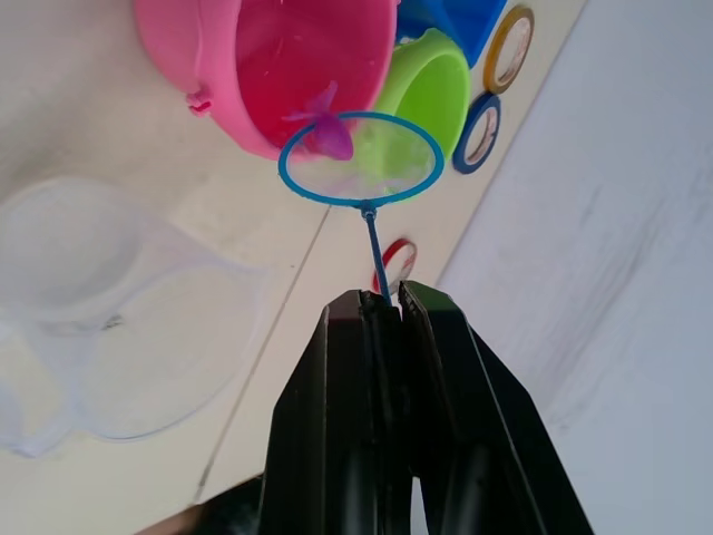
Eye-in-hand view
How far is the point at column 573, row 416 from where the picture was taken?
A) 71.6cm B) 45.2cm C) 113.2cm
Answer: A) 71.6cm
Can you estimate how far the point at column 573, row 416 is from the point at column 459, row 173?
A) 13.9cm B) 44.6cm C) 24.9cm
Answer: B) 44.6cm
So how far away from us is the point at column 244, row 122 in this picture?
A) 137.8cm B) 35.5cm C) 69.9cm D) 18.0cm
Answer: D) 18.0cm
What is the depth value of the point at column 35, row 51?
A) 19.7cm B) 13.1cm C) 8.8cm
Answer: A) 19.7cm
What's the depth of the point at column 546, row 453 in this frame?
A) 12.2cm B) 6.0cm C) 2.9cm
Answer: B) 6.0cm
